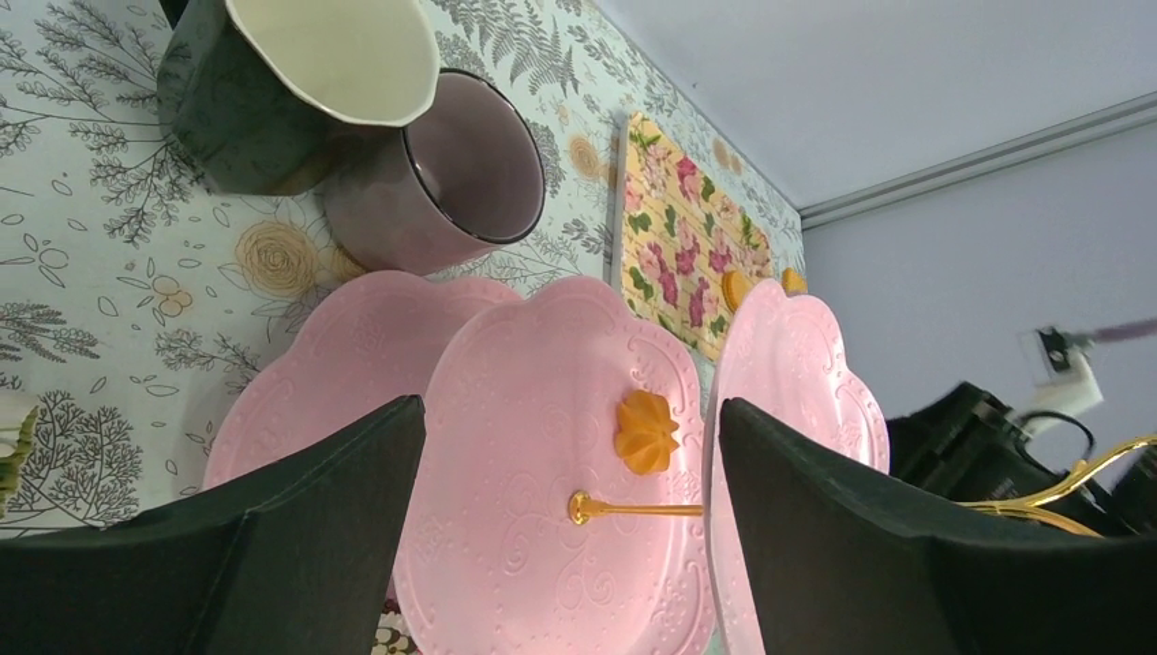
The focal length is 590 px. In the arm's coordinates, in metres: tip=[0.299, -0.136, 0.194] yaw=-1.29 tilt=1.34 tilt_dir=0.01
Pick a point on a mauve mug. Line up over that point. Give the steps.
Mauve mug: pixel (411, 180)
Where the gripper would land: (273, 465)
Error right in the picture ≈ 0.006 m
Error up in the picture ≈ 0.117 m
Picture right, in the arm's axes = (cos(yaw), sin(yaw)) = (cos(-1.29), sin(-1.29)) = (0.277, -0.961)
Picture up, in the arm's axes = (-sin(yaw), cos(yaw)) = (0.961, 0.277)
Move = error right · picture right + error up · picture up = 0.006 · (0.277, -0.961) + 0.117 · (0.961, 0.277) = (0.114, 0.027) m
Goal = tip + move = (0.299, -0.136) + (0.114, 0.027) = (0.413, -0.109) m
Distance to move = √(0.114² + 0.027²) = 0.117 m
Lined up already (within 0.02 m)? 0.117 ≥ 0.02, so no
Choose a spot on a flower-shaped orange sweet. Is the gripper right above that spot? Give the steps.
Flower-shaped orange sweet: pixel (644, 440)
Where the gripper would land: (273, 465)
Error right in the picture ≈ 0.126 m
Error up in the picture ≈ 0.015 m
Picture right, in the arm's axes = (cos(yaw), sin(yaw)) = (cos(-1.29), sin(-1.29)) = (0.277, -0.961)
Picture up, in the arm's axes = (-sin(yaw), cos(yaw)) = (0.961, 0.277)
Move = error right · picture right + error up · picture up = 0.126 · (0.277, -0.961) + 0.015 · (0.961, 0.277) = (0.049, -0.117) m
Goal = tip + move = (0.299, -0.136) + (0.049, -0.117) = (0.348, -0.253) m
Distance to move = √(0.049² + (-0.117)²) = 0.127 m
Lined up (within 0.02 m)? 0.127 ≥ 0.02, so no
